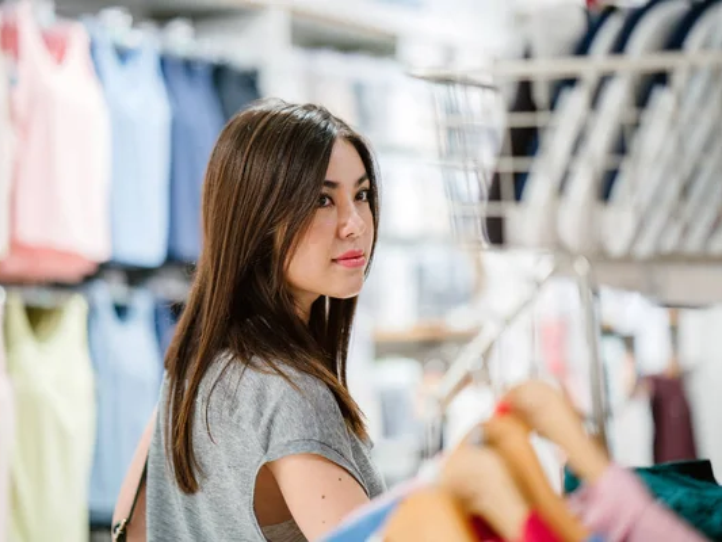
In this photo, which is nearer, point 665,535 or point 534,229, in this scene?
point 665,535

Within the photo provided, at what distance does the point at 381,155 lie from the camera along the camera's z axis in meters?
4.28

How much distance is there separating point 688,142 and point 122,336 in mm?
2116

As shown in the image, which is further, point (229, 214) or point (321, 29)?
point (321, 29)

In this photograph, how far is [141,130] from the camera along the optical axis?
10.2 feet

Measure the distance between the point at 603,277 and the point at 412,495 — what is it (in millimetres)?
566

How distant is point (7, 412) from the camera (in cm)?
265

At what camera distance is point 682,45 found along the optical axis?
1272 mm

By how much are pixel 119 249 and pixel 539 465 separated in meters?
2.34

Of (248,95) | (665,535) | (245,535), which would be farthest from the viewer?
(248,95)

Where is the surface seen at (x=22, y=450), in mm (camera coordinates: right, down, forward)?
(-864, 458, 2751)

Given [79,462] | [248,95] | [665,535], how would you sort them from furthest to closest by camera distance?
1. [248,95]
2. [79,462]
3. [665,535]

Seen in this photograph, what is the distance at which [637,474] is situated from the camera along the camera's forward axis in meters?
1.01

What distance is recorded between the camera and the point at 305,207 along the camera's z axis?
1.36 metres

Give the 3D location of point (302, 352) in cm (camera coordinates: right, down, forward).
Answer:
(-7, 10, 133)

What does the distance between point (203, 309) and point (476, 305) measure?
11.7 feet

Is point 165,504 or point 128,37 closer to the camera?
point 165,504

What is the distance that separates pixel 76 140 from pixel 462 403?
5.58ft

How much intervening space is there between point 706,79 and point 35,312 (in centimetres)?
226

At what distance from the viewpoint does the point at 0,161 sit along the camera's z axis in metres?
2.68

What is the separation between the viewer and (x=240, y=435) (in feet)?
4.20

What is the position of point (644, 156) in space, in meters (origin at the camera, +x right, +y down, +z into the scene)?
(0.33, -0.13, 1.24)

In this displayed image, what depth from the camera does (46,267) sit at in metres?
2.87
